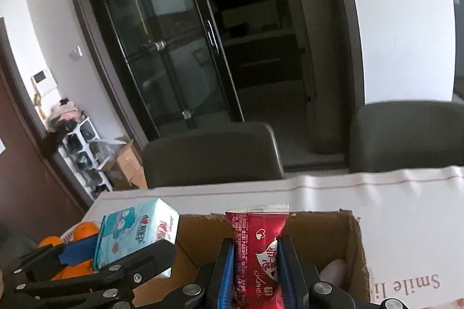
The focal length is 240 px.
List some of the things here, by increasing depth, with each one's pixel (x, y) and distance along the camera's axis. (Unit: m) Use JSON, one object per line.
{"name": "cardboard box", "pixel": [319, 239], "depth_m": 0.250}
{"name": "dark gray chair", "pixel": [245, 151], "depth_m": 0.516}
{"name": "cardboard box", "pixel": [125, 172], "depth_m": 1.551}

